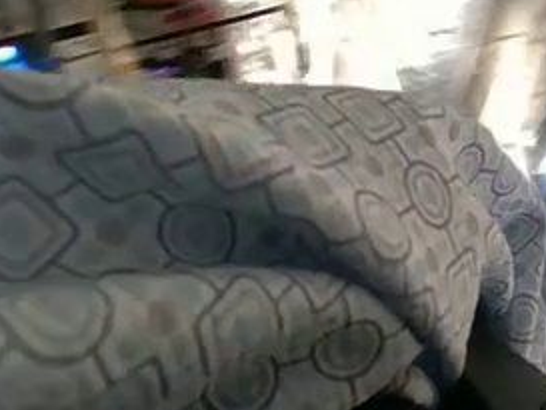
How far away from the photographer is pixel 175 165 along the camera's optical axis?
6.6 centimetres

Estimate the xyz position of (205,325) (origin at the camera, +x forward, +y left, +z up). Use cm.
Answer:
(6.1, 0.6, -1.1)

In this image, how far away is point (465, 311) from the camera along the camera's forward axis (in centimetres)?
7.9

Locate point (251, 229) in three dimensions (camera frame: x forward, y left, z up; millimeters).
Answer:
(68, 2, -3)

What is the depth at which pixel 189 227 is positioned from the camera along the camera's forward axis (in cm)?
6.8

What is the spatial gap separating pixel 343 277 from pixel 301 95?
0.98 inches

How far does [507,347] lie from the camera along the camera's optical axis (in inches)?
3.47

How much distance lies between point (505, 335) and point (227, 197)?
0.050 metres

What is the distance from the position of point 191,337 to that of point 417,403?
2.9 centimetres

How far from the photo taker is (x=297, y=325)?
6.6 centimetres

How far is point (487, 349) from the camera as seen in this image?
0.082m

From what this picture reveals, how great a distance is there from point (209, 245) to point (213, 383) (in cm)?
1.4

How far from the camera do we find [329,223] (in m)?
0.068

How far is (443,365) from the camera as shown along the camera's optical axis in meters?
0.075

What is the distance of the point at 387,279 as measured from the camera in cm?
6.9

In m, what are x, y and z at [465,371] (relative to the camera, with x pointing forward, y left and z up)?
(0.075, -0.023, -0.020)
